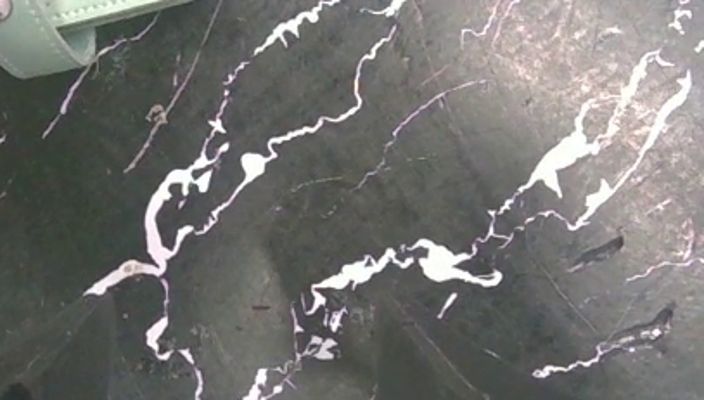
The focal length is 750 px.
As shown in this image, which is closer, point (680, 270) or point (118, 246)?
point (680, 270)

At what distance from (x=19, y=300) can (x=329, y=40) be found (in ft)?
0.409

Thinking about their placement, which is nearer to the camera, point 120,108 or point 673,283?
point 673,283

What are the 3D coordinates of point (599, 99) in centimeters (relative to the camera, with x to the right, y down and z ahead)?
(5.8, -2.4, 18.9)

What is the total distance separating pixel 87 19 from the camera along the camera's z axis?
0.190 meters

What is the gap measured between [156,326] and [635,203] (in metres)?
0.132

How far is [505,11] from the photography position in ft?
0.627

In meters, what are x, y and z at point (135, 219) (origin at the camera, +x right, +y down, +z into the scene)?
(-0.064, 0.006, 0.214)

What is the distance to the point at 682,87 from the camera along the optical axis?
0.185m

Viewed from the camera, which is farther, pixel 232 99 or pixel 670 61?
pixel 232 99

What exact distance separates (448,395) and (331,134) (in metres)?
0.116

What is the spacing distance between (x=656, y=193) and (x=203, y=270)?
118 millimetres

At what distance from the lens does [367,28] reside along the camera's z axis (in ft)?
0.649

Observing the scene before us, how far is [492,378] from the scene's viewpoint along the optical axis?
3.91 inches

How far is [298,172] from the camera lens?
204 millimetres

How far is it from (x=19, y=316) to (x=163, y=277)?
2.06 inches

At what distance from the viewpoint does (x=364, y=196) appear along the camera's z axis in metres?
0.201

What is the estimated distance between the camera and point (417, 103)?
197 mm

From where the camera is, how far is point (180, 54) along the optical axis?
208 millimetres

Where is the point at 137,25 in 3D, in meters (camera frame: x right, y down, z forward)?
(-0.062, -0.050, 0.210)
